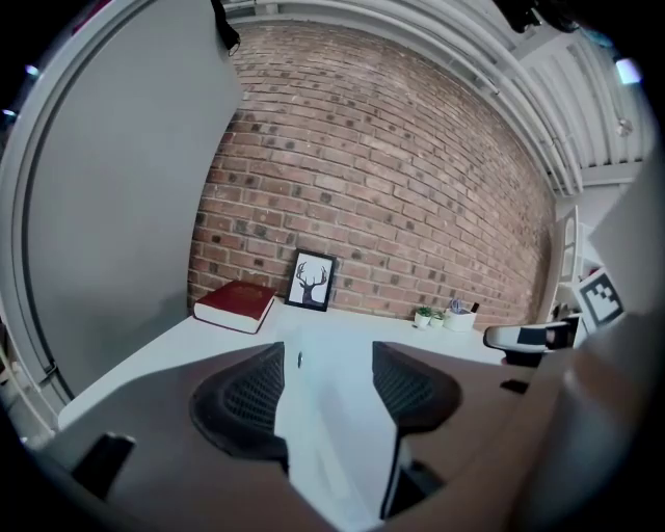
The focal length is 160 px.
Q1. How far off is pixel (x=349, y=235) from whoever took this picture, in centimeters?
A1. about 59.2 cm

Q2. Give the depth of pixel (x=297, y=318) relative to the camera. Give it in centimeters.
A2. about 46.0 cm

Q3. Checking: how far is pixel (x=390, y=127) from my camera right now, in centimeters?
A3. about 54.8 cm

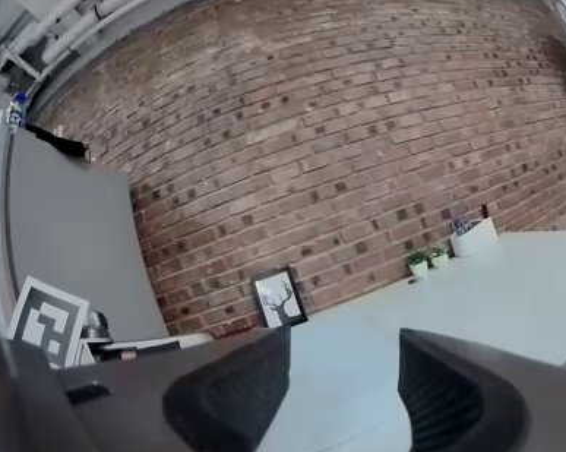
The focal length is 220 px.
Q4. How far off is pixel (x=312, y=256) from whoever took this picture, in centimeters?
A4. about 80.0 cm

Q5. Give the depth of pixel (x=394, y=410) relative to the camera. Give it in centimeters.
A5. about 23.1 cm

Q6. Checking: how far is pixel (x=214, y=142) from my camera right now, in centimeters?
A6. about 89.1 cm

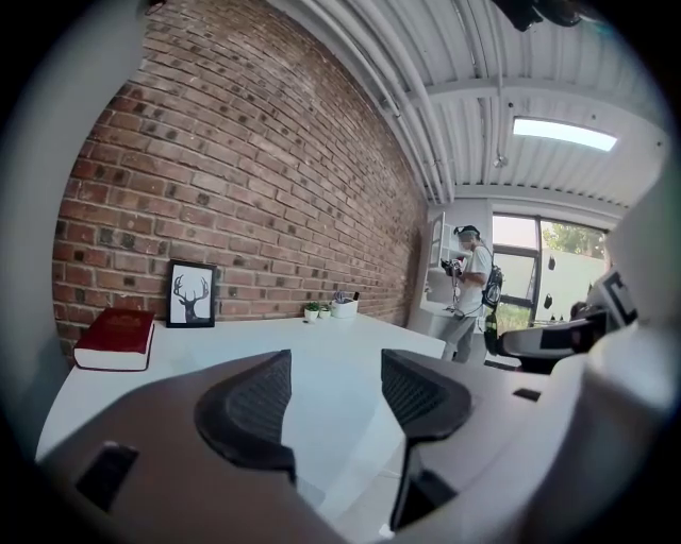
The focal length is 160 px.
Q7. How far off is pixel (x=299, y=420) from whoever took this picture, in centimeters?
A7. about 21.2 cm

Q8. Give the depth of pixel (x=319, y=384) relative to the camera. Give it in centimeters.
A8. about 32.6 cm

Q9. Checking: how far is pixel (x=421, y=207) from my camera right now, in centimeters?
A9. about 239.5 cm

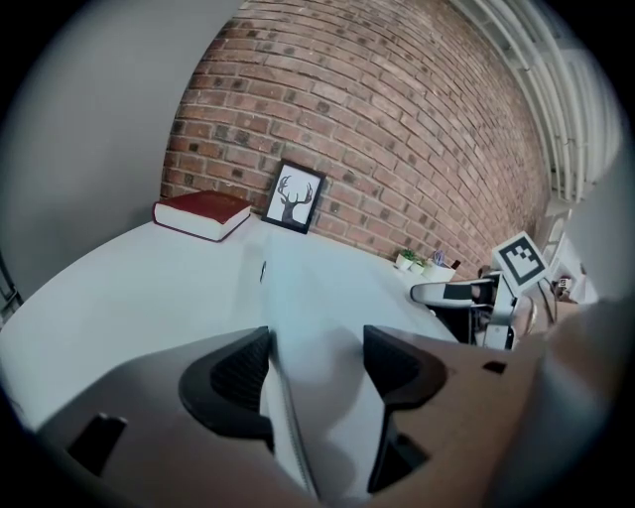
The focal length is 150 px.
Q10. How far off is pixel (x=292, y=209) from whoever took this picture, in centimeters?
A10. about 46.4 cm

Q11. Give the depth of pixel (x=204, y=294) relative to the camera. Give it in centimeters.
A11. about 15.7 cm

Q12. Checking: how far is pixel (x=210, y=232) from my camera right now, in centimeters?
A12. about 24.2 cm

